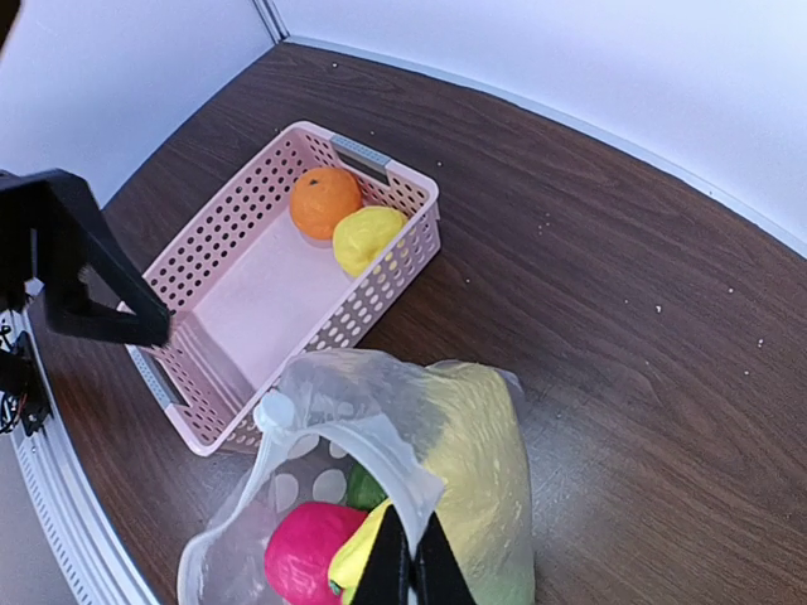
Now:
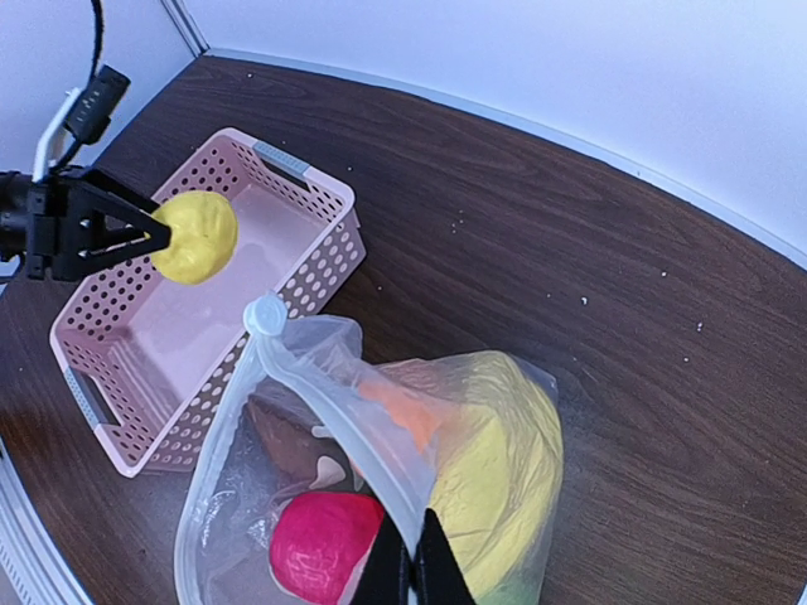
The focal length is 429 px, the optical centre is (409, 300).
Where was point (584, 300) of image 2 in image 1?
[658, 308]
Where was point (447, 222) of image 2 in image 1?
[533, 223]
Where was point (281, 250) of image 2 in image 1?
hidden
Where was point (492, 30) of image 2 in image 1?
[584, 44]
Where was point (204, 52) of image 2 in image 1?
[285, 39]
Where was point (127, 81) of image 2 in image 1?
moved
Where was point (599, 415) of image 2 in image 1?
[666, 417]
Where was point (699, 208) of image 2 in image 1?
[764, 231]
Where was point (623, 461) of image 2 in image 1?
[684, 463]
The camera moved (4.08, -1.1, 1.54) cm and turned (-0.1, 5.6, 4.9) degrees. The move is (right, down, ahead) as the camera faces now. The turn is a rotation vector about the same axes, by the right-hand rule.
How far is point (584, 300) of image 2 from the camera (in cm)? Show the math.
Same point in image 1: (658, 308)
Lens distortion: too large to triangulate
Depth by eye ≈ 34.9 cm
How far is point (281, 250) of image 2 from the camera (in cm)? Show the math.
Same point in image 1: hidden, so can't triangulate
Depth by eye ≈ 41.9 cm
